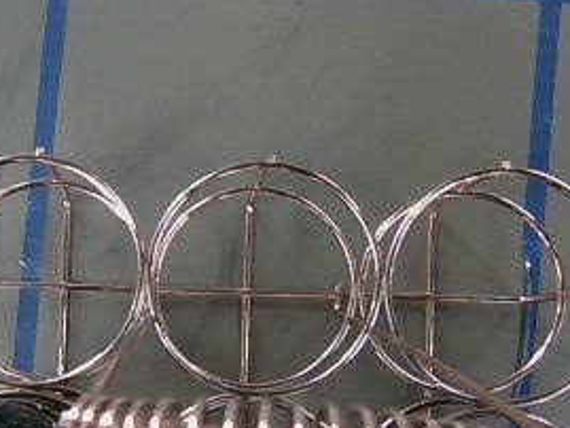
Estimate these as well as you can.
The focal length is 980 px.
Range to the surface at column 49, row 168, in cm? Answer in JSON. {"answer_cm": 47.3}
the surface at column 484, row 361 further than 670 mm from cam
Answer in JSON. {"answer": false}
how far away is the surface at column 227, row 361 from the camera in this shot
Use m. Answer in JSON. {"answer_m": 0.467}
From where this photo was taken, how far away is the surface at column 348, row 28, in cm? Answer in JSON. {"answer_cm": 49.1}
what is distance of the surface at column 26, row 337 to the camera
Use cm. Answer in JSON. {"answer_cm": 46.2}
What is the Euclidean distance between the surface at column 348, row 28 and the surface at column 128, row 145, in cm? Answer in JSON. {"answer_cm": 12.0}
